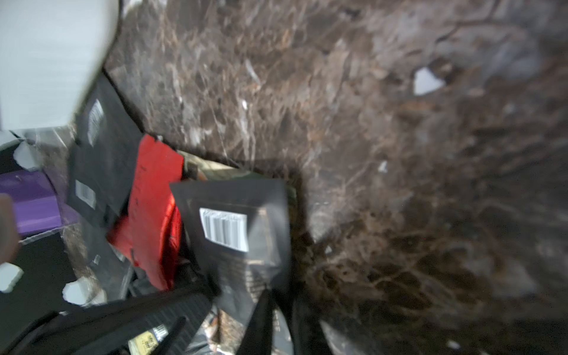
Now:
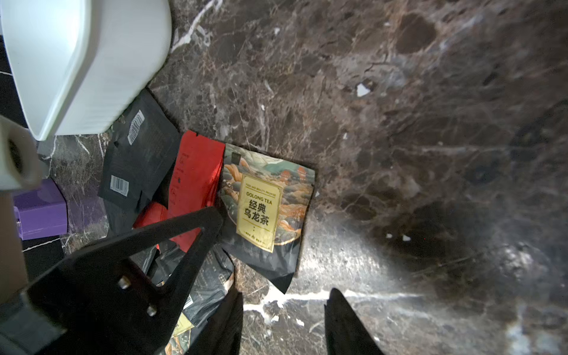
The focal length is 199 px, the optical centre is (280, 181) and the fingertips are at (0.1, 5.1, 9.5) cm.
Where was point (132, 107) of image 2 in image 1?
[90, 96]
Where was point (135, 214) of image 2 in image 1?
[105, 230]
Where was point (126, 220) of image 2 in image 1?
[97, 234]
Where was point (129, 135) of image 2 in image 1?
[89, 131]
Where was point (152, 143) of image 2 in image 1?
[112, 144]
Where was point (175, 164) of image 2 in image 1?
[133, 178]
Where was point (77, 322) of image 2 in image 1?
out of view
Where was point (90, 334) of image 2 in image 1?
out of view
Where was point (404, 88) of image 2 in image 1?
[533, 79]
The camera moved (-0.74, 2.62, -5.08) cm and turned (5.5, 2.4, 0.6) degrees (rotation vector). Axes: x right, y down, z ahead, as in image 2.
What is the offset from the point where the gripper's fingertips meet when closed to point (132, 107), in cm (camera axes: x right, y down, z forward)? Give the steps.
In image 1: (90, 96)
Lens distortion: small
With the camera's turn undone = (90, 96) rotated by (-5.5, -2.4, -0.6) degrees = (80, 117)
Shift in x = 80 - 132 = -52 px
Pixels from centre = 80 - 280 = -200 px
Depth = (focal length · move right - pixels from centre · move ahead) / shift = (199 · (-0.74) - (-200) · (-5.08)) / (-52) = (-147.26 - 1016) / (-52) = -1163.26 / (-52) = 22.4 cm
Right of the camera ≈ -16.7 cm
Down from the camera ≈ -7.9 cm
Offset = (right, down, depth) - fingertips = (-16.7, -7.9, 22.4) - (0.1, 5.1, 9.5) = (-16.8, -13.0, 12.9) cm
Between the fingers? no
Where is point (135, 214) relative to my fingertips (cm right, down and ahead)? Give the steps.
In image 1: (105, 230)
Lens distortion: small
With the camera's turn undone = (105, 230) rotated by (-5.5, -2.4, -0.6) degrees = (85, 255)
Shift in x = 85 - 135 = -50 px
Pixels from centre = 85 - 280 = -195 px
Depth = (focal length · move right - pixels from centre · move ahead) / shift = (199 · (-0.74) - (-195) · (-5.08)) / (-50) = (-147.26 - 990.6) / (-50) = -1137.86 / (-50) = 22.8 cm
Right of the camera ≈ -16.6 cm
Down from the camera ≈ 3.5 cm
Offset = (right, down, depth) - fingertips = (-16.6, 3.5, 22.8) - (0.1, 5.1, 9.5) = (-16.7, -1.6, 13.3) cm
Between the fingers? no
